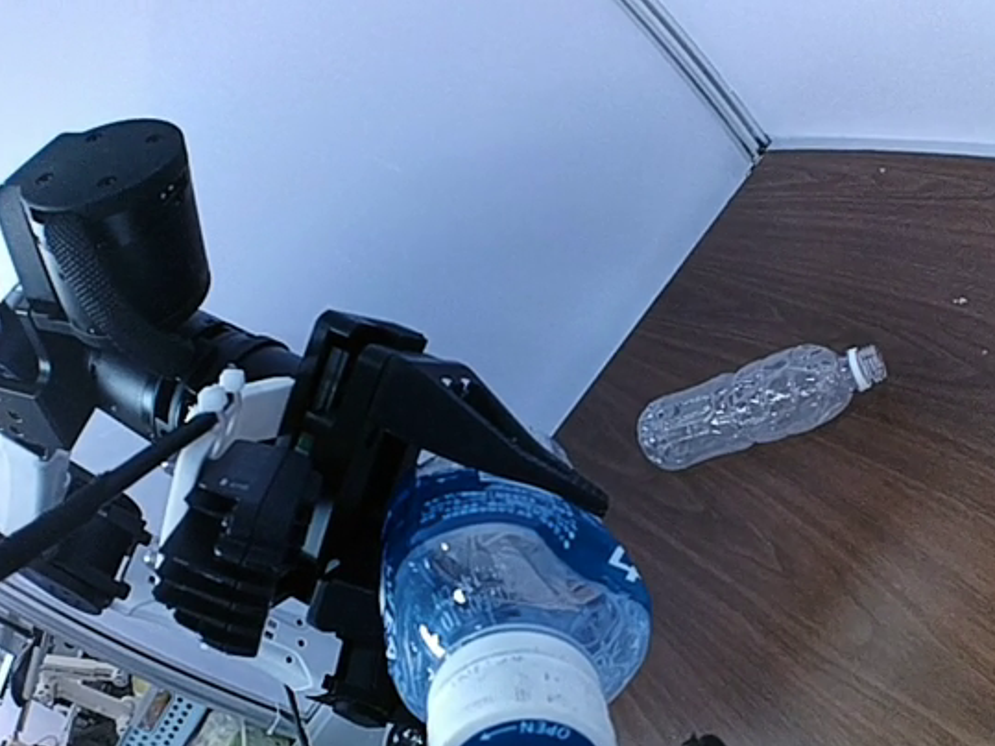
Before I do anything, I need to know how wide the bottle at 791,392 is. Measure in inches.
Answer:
2.5 inches
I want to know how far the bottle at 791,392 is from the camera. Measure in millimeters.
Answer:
439 millimeters
